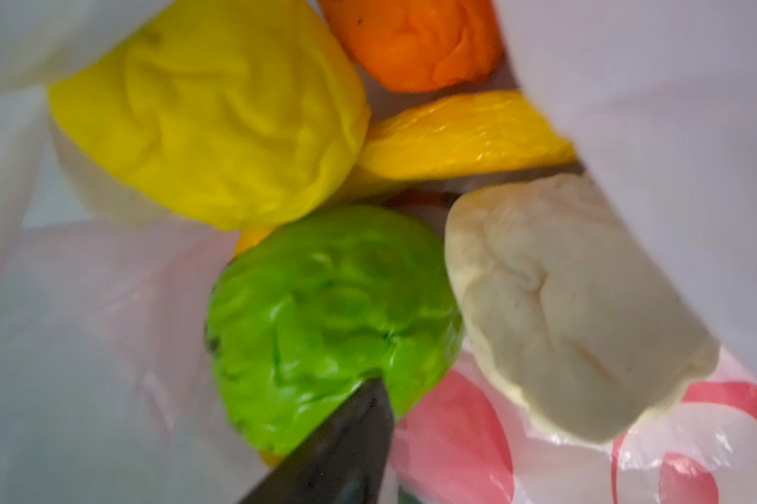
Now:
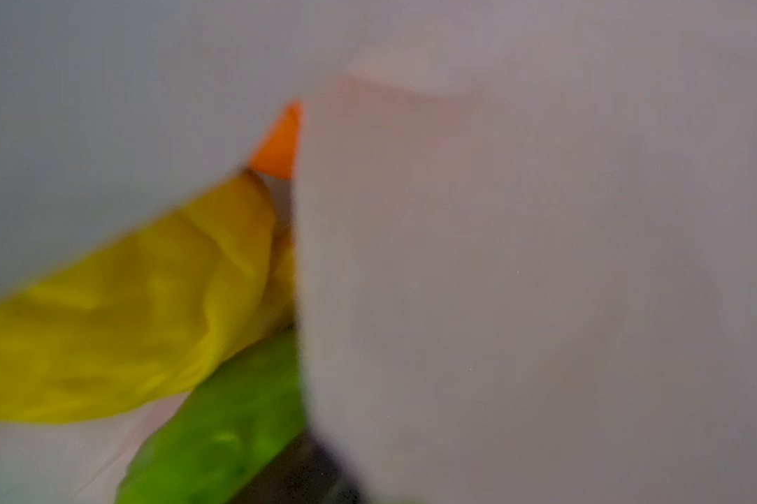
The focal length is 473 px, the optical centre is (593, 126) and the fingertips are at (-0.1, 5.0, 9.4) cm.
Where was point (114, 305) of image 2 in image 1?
[278, 139]
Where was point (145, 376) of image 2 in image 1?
[270, 199]
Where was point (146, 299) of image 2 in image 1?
[295, 142]
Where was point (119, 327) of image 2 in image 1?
[275, 156]
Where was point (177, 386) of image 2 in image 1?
[281, 216]
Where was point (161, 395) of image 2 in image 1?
[268, 218]
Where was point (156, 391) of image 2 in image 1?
[268, 214]
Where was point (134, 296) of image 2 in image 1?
[290, 137]
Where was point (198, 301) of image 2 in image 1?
[319, 156]
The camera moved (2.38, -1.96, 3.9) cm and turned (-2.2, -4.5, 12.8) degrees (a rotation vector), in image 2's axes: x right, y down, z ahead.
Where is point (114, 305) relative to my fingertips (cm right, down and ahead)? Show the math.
Same point in image 1: (278, 139)
Lens distortion: small
With the camera's turn undone = (278, 139) rotated by (2.2, 4.5, -12.8) degrees = (338, 183)
Parallax in x = 338 − 114 = 224 px
Pixels from centre = 338 − 593 = -255 px
Depth = (focal length × move right − pixels from centre × move ahead) / parallax = (473 × 2.38 − (-255) × 3.9) / 224 = (1125.74 − (-994.5)) / 224 = 2120.24 / 224 = 9.5 cm
Right of the camera ≈ -9.6 cm
Down from the camera ≈ 3.3 cm
From the fingertips = (right, down, depth) − fingertips = (-9.6, 3.3, 9.5) − (-0.1, 5.0, 9.4) = (-9.5, -1.7, 0.1) cm
Between the fingers? no
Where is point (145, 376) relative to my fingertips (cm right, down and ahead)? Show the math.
Same point in image 1: (270, 199)
Lens distortion: small
With the camera's turn undone = (270, 199) rotated by (2.2, 4.5, -12.8) degrees = (344, 240)
Parallax in x = 344 − 145 = 199 px
Pixels from centre = 344 − 593 = -249 px
Depth = (focal length × move right − pixels from centre × move ahead) / parallax = (473 × 2.38 − (-249) × 3.9) / 199 = (1125.74 − (-971.1)) / 199 = 2096.84 / 199 = 10.5 cm
Right of the camera ≈ -10.0 cm
Down from the camera ≈ 5.2 cm
From the fingertips = (right, down, depth) − fingertips = (-10.0, 5.2, 10.5) − (-0.1, 5.0, 9.4) = (-9.9, 0.2, 1.1) cm
Between the fingers? no
